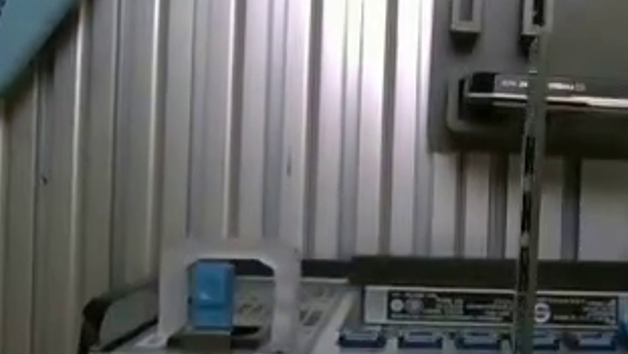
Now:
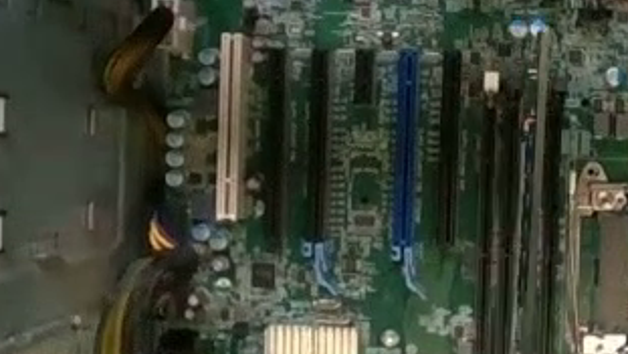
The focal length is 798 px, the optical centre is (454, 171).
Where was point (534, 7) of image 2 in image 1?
out of view
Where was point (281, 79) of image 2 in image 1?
out of view
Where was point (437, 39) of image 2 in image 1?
out of view
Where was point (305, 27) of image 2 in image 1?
out of view
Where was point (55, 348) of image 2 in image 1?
out of view
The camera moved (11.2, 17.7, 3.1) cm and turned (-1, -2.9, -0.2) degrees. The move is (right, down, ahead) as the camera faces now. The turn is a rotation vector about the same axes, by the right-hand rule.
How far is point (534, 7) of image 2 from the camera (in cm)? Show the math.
Same point in image 1: out of view, so can't triangulate
Depth ≈ 37.6 cm
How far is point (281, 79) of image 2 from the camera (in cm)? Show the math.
Same point in image 1: out of view, so can't triangulate
Depth ≈ 36.8 cm
